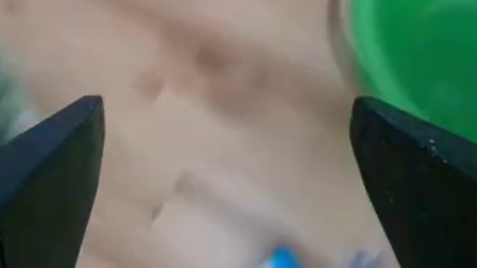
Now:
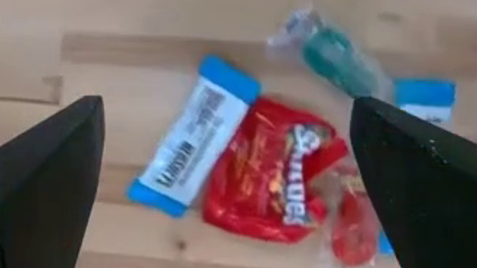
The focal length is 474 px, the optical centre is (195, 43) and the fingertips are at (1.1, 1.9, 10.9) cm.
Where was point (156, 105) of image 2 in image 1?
[222, 263]
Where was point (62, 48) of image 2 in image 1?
[176, 184]
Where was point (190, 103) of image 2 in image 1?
out of view
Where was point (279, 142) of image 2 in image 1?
out of view
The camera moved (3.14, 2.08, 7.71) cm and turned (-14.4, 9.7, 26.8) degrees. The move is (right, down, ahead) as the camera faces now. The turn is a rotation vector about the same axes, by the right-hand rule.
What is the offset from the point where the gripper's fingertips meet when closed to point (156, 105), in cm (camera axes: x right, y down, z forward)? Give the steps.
Same point in image 1: (222, 263)
Lens distortion: small
Corrected for the turn = (222, 263) rotated by (14.4, -9.7, -26.8) degrees = (207, 119)
Parallax in x = 207 - 156 = 51 px
Pixels from centre = 207 - 195 = 12 px
Depth = (focal length * move right - pixels from centre * move ahead) / parallax = (474 * 3.14 - 12 * 7.71) / 51 = (1488.36 - 92.52) / 51 = 1395.84 / 51 = 27.4 cm
Right of the camera = (x - centre x) * depth / focal length = (156 - 195) * 27.4 / 474 = -2.3 cm
Down from the camera = (y - centre y) * depth / focal length = (105 - 43) * 27.4 / 474 = 3.6 cm
From the fingertips = (right, down, depth) - fingertips = (-2.3, 3.6, 27.4) - (1.1, 1.9, 10.9) = (-3.4, 1.7, 16.5) cm
Between the fingers? no
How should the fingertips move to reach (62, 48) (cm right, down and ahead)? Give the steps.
Same point in image 1: (176, 184)
Lens distortion: small
Corrected for the turn = (176, 184) rotated by (14.4, -9.7, -26.8) degrees = (137, 78)
Parallax in x = 137 - 62 = 75 px
Pixels from centre = 137 - 195 = -58 px
Depth = (focal length * move right - pixels from centre * move ahead) / parallax = (474 * 3.14 - (-58) * 7.71) / 75 = (1488.36 - (-447.18)) / 75 = 1935.54 / 75 = 25.8 cm
Right of the camera = (x - centre x) * depth / focal length = (62 - 195) * 25.8 / 474 = -7.2 cm
Down from the camera = (y - centre y) * depth / focal length = (48 - 43) * 25.8 / 474 = 0.3 cm
From the fingertips = (right, down, depth) - fingertips = (-7.2, 0.3, 25.8) - (1.1, 1.9, 10.9) = (-8.3, -1.6, 14.9) cm
Between the fingers? no
